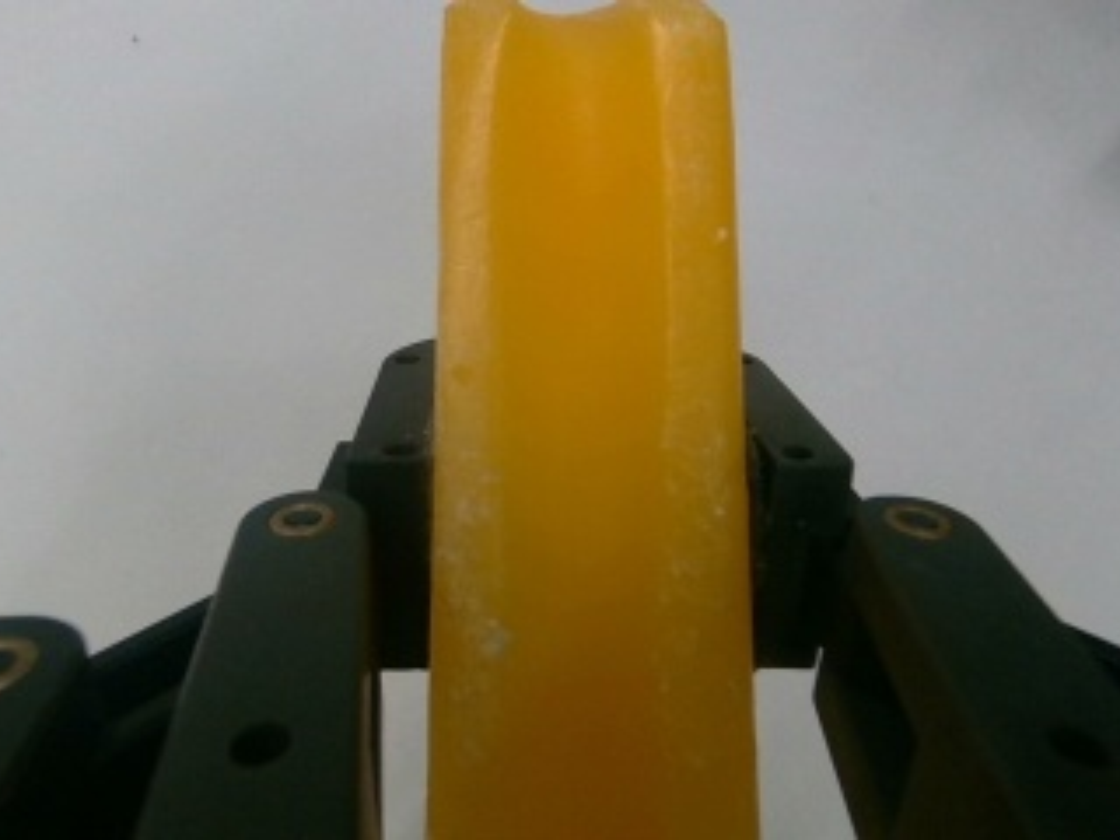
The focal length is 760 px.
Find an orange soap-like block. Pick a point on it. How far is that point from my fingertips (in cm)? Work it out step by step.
Where the fingertips would meet: at (551, 387), depth ≈ 10.8 cm
Orange soap-like block: at (593, 726), depth ≈ 7.4 cm
Ahead = object depth - fingertip depth = 7.4 - 10.8 = -3.4 cm
Right of the fingertips ≈ 0.3 cm
Down from the fingertips ≈ 3.4 cm
Straight-line distance = √(ahead² + right² + down²) = √((-3.4)² + 0.3² + 3.4²) = 4.8 cm
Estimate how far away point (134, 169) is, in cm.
21.6
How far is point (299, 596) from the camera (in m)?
0.07
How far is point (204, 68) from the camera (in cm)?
22.4
